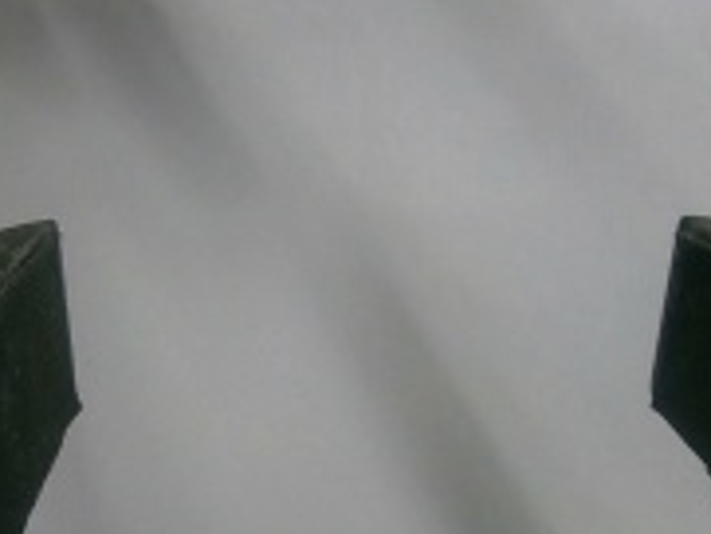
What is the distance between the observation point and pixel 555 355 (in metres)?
0.17

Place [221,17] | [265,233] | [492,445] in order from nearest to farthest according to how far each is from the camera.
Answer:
1. [492,445]
2. [265,233]
3. [221,17]

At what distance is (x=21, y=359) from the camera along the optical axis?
8.7cm

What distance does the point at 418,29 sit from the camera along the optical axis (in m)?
0.20

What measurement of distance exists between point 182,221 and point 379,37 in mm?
62

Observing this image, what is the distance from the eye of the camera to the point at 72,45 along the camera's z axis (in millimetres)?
203

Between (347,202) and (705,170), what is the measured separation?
73mm

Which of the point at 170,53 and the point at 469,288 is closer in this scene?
the point at 469,288

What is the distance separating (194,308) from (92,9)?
0.08m

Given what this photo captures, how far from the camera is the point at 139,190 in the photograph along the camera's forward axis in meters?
0.19

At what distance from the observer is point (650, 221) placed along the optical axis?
0.575 ft

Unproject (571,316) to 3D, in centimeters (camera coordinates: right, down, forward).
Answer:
(4.2, 1.0, 16.9)

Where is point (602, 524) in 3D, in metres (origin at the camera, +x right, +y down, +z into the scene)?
(0.044, 0.046, 0.154)

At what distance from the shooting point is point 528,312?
0.17 metres

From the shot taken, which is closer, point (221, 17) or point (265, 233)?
point (265, 233)

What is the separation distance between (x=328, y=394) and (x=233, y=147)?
60 millimetres

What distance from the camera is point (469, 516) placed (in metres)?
0.16

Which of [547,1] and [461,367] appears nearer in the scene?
[461,367]

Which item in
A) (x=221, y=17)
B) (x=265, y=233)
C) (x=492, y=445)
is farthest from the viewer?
(x=221, y=17)

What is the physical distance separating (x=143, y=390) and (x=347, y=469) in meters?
0.04

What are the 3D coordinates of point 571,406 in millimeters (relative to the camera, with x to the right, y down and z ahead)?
(40, 26, 162)

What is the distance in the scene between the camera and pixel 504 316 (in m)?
0.17
